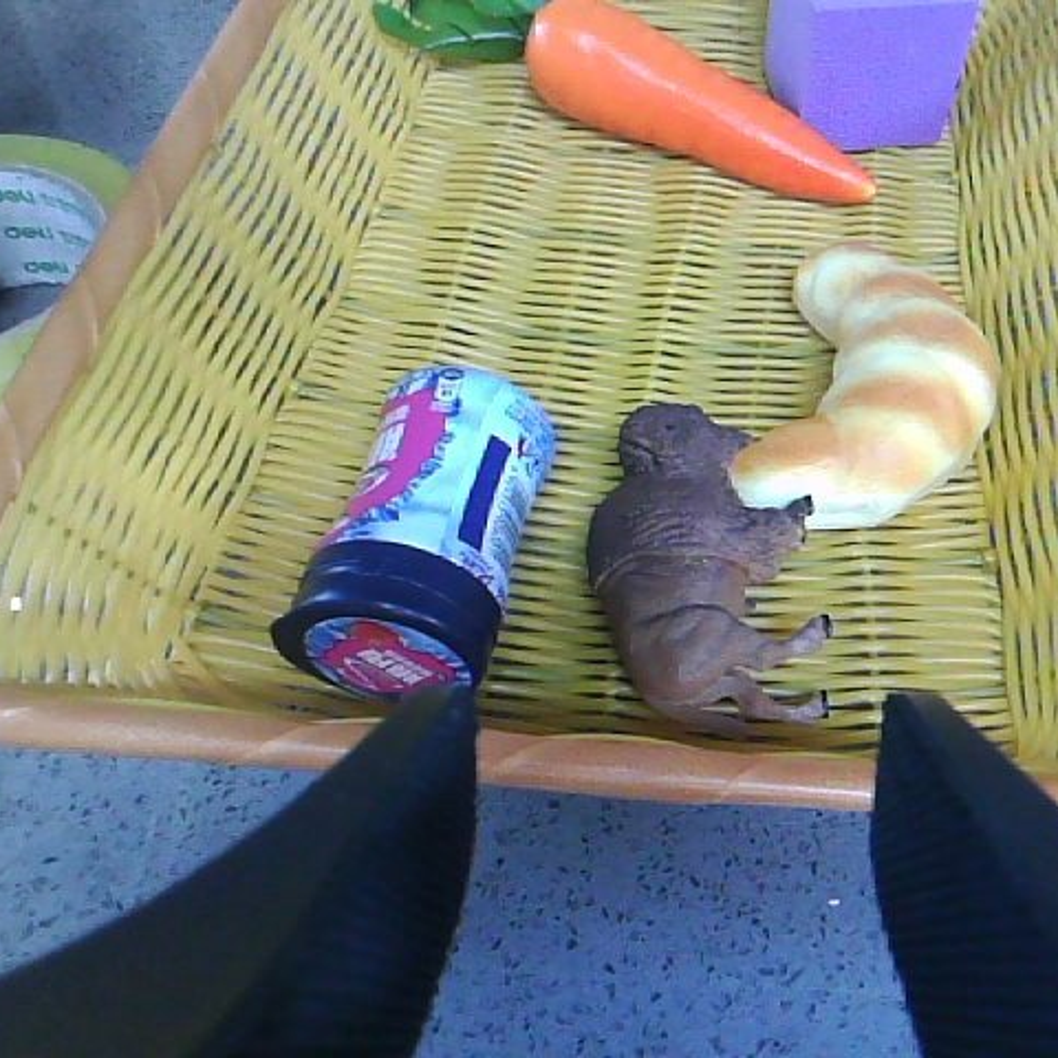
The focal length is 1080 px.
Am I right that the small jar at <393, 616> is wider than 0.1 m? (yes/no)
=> no
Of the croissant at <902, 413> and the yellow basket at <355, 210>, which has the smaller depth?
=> the croissant
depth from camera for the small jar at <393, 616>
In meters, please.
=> 0.241 m
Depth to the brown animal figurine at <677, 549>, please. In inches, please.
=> 11.1 in
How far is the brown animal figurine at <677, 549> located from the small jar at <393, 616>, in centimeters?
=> 7.6 cm
